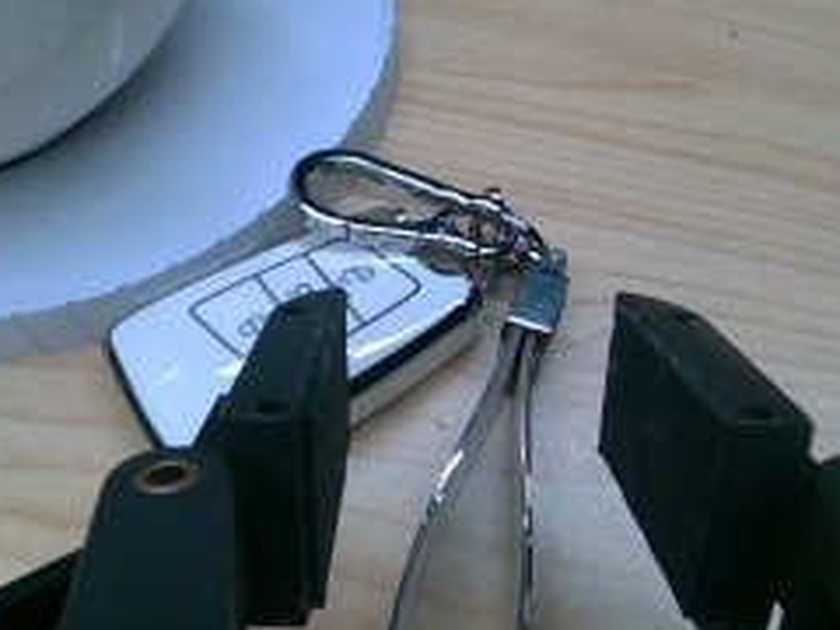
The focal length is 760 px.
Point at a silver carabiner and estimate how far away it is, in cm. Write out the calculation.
Location: (495, 243)
Edge pixels: (290, 179), (543, 248)
Apparent span = sqrt((543 - 290)**2 + (248 - 179)**2) = 262 px
Physical span ~ 5.3 cm
Distance = focal length * physical span / apparent span = 760 * 5.3 / 262 = 15.4 cm
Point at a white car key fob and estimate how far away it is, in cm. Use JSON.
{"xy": [183, 341], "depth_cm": 13.6}
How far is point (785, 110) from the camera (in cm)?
18.4
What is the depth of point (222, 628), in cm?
5.4
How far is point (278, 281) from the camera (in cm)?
14.3
